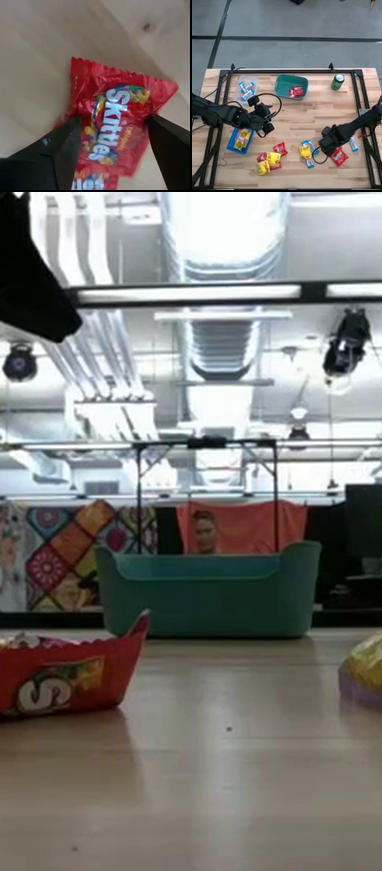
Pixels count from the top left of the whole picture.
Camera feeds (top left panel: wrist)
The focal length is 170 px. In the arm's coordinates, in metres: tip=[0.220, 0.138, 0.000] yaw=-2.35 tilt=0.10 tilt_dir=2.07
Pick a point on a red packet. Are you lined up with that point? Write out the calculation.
Red packet: at (113, 127)
Going straight down, the gripper lands at: (119, 123)
Error right in the picture ≈ -0.004 m
Error up in the picture ≈ -0.002 m
Picture right, in the arm's axes = (cos(yaw), sin(yaw)) = (cos(-2.35), sin(-2.35)) = (-0.703, -0.711)
Picture up, in the arm's axes = (-sin(yaw), cos(yaw)) = (0.711, -0.703)
Move = error right · picture right + error up · picture up = -0.004 · (-0.703, -0.711) + (-0.002) · (0.711, -0.703) = (0.001, 0.004) m
Target = tip + move = (0.220, 0.138) + (0.001, 0.004) = (0.221, 0.142) m
Length of the move = √(0.001² + 0.004²) = 0.004 m
Lined up (within 0.02 m)? 0.004 < 0.02, so yes
